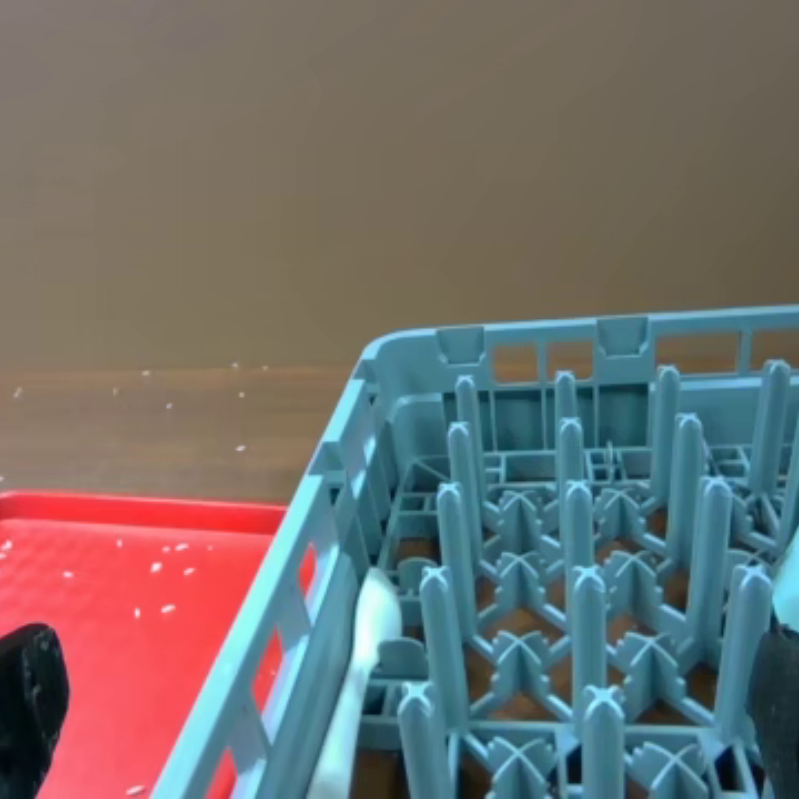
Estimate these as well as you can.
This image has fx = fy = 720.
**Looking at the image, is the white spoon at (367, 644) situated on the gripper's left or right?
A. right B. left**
B

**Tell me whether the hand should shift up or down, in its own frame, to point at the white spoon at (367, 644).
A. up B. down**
B

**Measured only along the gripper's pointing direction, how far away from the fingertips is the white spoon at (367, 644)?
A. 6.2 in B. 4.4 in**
A

